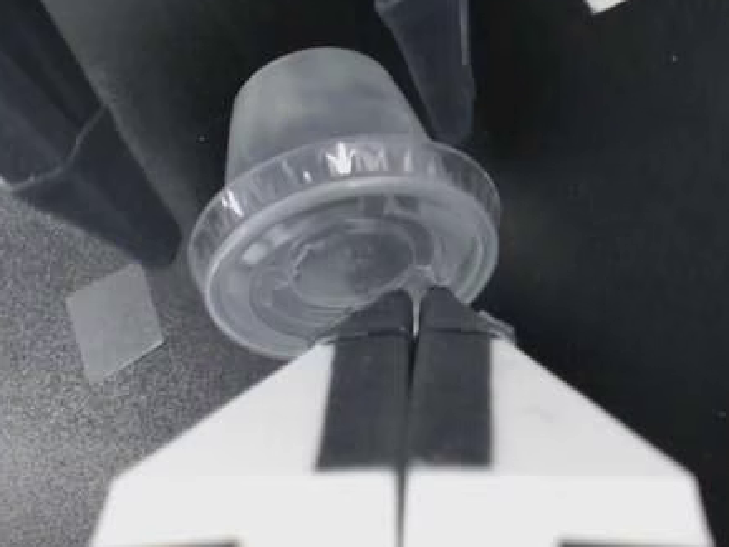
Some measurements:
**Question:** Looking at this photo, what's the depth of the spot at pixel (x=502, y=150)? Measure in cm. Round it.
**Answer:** That's 17 centimeters.

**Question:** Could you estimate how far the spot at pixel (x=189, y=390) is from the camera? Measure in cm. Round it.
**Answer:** It's about 19 centimeters away.

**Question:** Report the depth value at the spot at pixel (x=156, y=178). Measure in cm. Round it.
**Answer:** I'd estimate 20 centimeters.

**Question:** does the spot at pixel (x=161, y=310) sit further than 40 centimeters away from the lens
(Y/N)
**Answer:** N.

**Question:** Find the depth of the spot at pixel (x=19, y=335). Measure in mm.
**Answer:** Roughly 205 millimeters.

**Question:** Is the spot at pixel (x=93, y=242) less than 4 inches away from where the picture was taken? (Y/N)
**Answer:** N.

